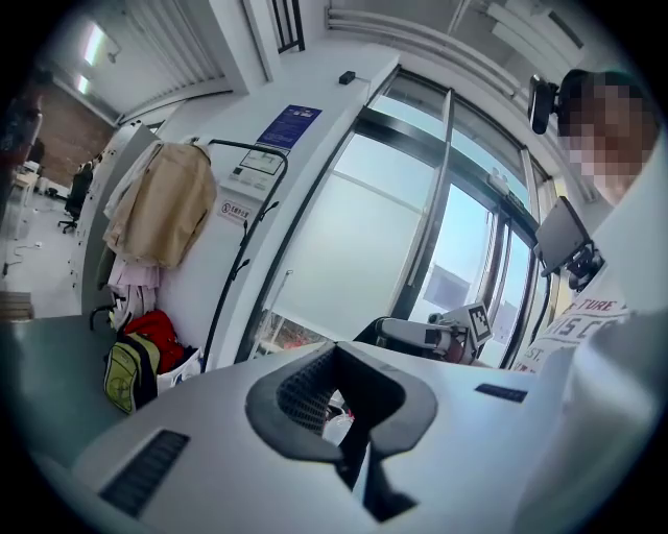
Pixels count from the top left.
1. How do the rack at (241, 250) and the spot at (260, 142) compare, which is closer to the camera?
rack at (241, 250)
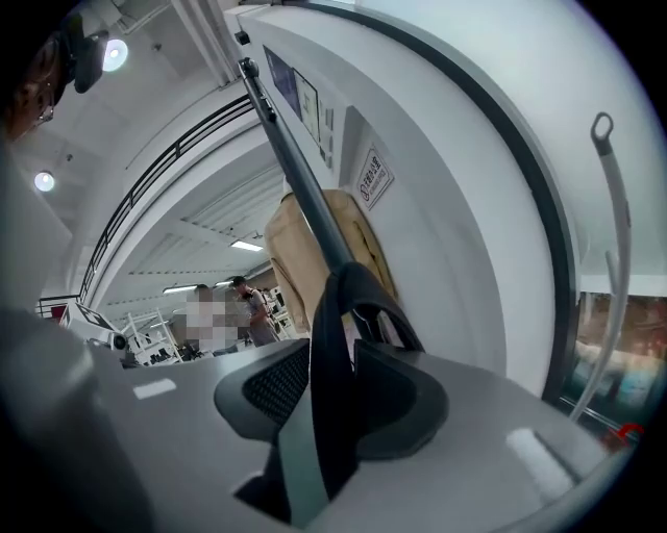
2. How do the spot at (213, 226) and the spot at (200, 168) compare, which is closer to the camera?
spot at (200, 168)
